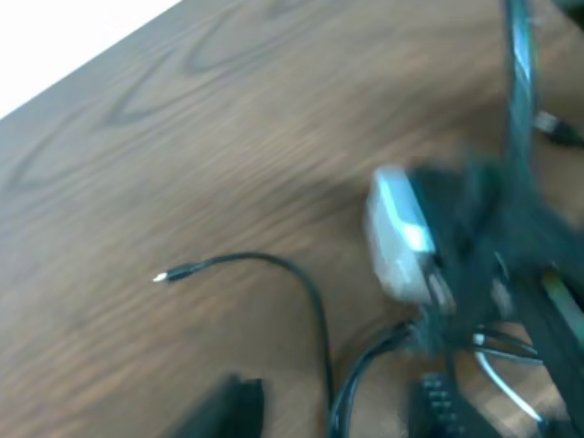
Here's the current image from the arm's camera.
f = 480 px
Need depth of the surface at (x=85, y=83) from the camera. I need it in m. ~0.521 metres
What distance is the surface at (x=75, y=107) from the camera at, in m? ~0.508 metres
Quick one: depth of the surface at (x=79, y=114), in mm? ~501 millimetres
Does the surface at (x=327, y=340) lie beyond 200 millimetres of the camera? Yes
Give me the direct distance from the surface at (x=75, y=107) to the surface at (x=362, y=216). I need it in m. ~0.331 metres
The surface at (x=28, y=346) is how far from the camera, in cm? ~38.9 centimetres
